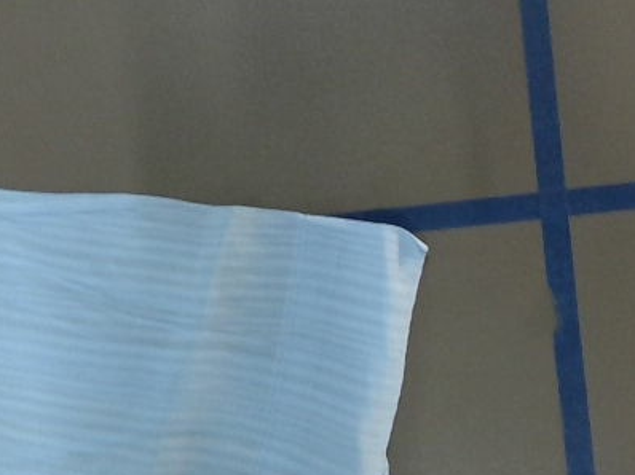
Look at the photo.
Let me know the depth of the spot at (232, 61). Report lengths in inches.

11.1 inches.

Can you tell how far the spot at (594, 453) is from the camera (inches)?

10.8 inches.

Along the viewing direction, how far away is the spot at (246, 66) (inches)?

11.1 inches.

What's the straight distance from the spot at (624, 327) over to the spot at (246, 66) (inches)?

6.8 inches.

